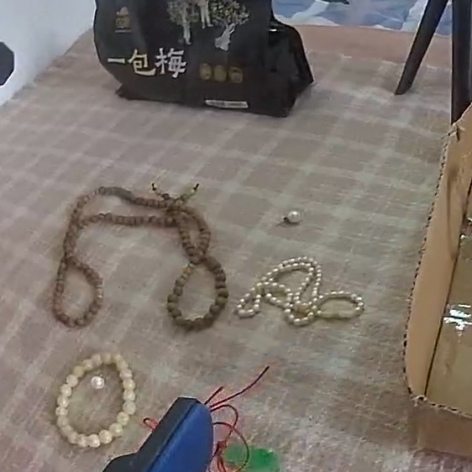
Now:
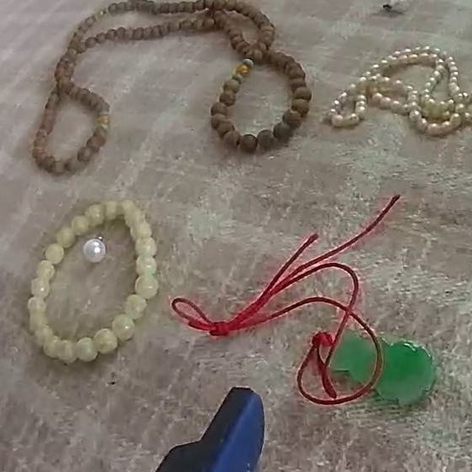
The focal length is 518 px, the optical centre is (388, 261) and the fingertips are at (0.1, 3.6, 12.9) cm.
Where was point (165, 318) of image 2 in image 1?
[139, 427]
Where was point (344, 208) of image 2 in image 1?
[240, 371]
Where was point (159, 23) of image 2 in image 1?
[135, 213]
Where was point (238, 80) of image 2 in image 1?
[184, 278]
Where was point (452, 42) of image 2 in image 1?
[324, 250]
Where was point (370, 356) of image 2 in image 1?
[244, 454]
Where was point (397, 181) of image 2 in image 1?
[271, 356]
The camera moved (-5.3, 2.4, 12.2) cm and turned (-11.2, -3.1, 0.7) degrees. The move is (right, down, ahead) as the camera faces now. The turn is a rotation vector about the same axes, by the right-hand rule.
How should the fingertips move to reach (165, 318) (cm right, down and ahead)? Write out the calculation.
Same point in image 1: (139, 427)
Lens distortion: too large to triangulate
Estimated depth ≈ 15.0 cm
Right of the camera ≈ -7.0 cm
Down from the camera ≈ 1.8 cm
Offset = (right, down, depth) - fingertips = (-7.0, 1.8, 15.0) - (0.1, 3.6, 12.9) = (-7.1, -1.8, 2.1) cm
Between the fingers? no
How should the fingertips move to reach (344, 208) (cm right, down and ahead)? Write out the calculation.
Same point in image 1: (240, 371)
Lens distortion: too large to triangulate
Estimated depth ≈ 16.6 cm
Right of the camera = (x - centre x) × depth / focal length = (344 - 388) × 16.6 / 518 = -1.4 cm
Down from the camera = (y - centre y) × depth / focal length = (208 - 261) × 16.6 / 518 = -1.7 cm
Offset = (right, down, depth) - fingertips = (-1.4, -1.7, 16.6) - (0.1, 3.6, 12.9) = (-1.5, -5.3, 3.7) cm
Between the fingers? no
